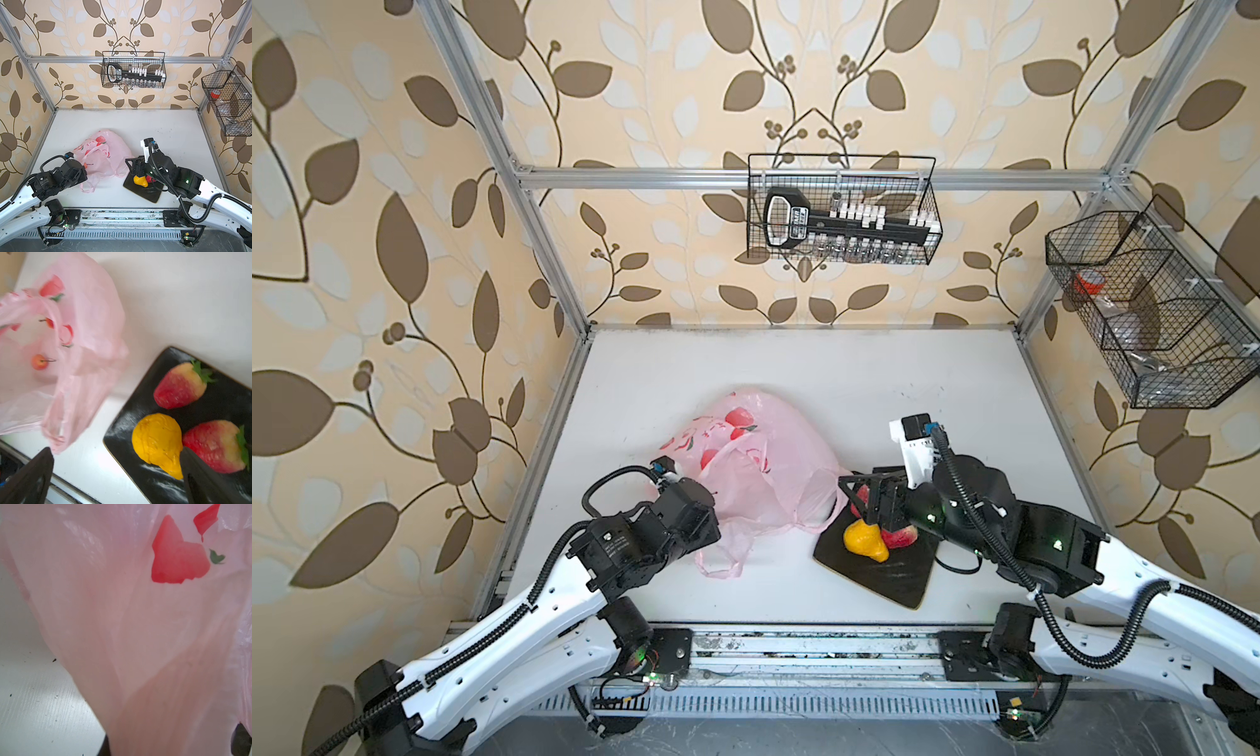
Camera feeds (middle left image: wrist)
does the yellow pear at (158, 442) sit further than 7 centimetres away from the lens yes
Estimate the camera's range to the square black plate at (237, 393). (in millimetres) 204 millimetres
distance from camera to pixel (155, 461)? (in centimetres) 18.3 centimetres
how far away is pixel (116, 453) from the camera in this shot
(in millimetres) 239 millimetres
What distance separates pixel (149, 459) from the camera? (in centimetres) 18.2 centimetres
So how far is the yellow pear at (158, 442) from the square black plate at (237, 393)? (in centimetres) 12.6 centimetres
